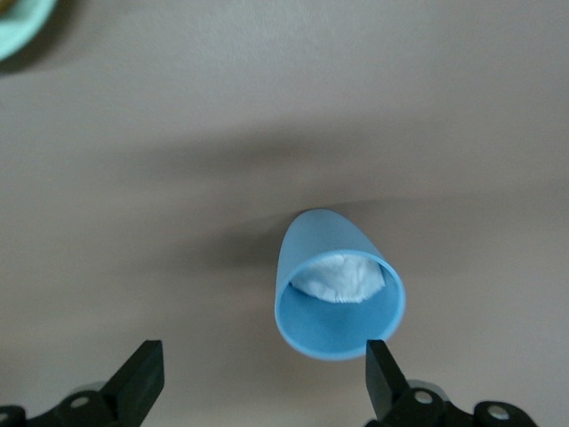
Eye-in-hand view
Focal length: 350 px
### Which way does the green plate at pixel (27, 17) travel if it's shoved inward, toward the photo's middle, left or right?
Options: left | right
right

### Is the pixel column number of the green plate at pixel (27, 17) higher than that of the image's centre column?
Options: yes | no
no

